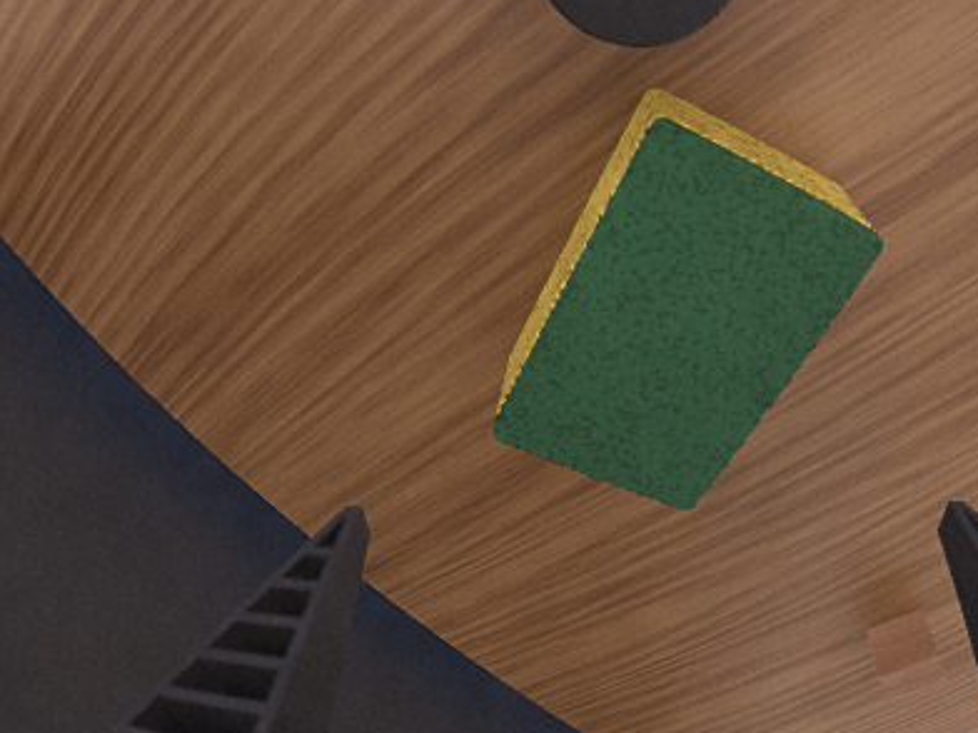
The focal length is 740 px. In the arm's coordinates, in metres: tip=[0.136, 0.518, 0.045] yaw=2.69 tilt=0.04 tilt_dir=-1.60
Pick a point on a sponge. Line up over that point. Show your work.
Sponge: at (679, 305)
Going straight down, the gripper lands at: (649, 329)
Gap right in the picture ≈ 0.007 m
Gap up in the picture ≈ 0.006 m
Picture right, in the arm's axes = (cos(yaw), sin(yaw)) = (cos(2.69), sin(2.69)) = (-0.900, 0.436)
Picture up, in the arm's axes = (-sin(yaw), cos(yaw)) = (-0.436, -0.900)
Move = gap right * picture right + gap up * picture up = 0.007 * (-0.900, 0.436) + 0.006 * (-0.436, -0.900) = (-0.009, -0.002) m
Goal = tip + move = (0.136, 0.518) + (-0.009, -0.002) = (0.127, 0.516) m
Distance to move = sqrt((-0.009)^2 + (-0.002)^2) = 0.009 m
Lined up before the move (within 0.02 m)? 0.009 < 0.02, so yes
